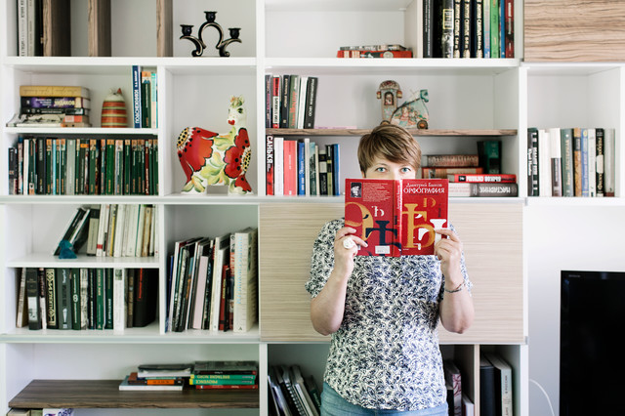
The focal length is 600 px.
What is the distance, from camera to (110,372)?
98.7 inches

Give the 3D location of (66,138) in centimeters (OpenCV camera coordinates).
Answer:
(-100, -28, 246)

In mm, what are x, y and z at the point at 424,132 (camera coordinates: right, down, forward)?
(398, -269, 2148)

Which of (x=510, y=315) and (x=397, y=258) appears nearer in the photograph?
(x=397, y=258)

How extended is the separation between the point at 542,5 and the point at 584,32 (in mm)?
176

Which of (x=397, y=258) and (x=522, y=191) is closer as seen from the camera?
(x=397, y=258)

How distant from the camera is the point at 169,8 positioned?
2338mm

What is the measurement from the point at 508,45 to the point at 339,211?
858mm

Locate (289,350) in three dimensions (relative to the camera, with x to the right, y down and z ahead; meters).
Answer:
(-0.10, 0.59, 2.51)

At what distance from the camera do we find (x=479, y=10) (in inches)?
86.0

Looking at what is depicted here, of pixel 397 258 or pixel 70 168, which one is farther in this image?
pixel 70 168

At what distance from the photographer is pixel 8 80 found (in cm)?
224

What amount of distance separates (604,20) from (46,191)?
212 cm

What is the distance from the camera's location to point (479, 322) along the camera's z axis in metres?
2.13

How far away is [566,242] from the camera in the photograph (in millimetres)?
2467

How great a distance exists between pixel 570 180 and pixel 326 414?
4.00 ft

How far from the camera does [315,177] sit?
2.23 m

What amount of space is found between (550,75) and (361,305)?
4.49 feet

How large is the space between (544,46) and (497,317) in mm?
970

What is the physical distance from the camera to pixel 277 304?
2.15 m

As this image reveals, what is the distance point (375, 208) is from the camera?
5.45 feet
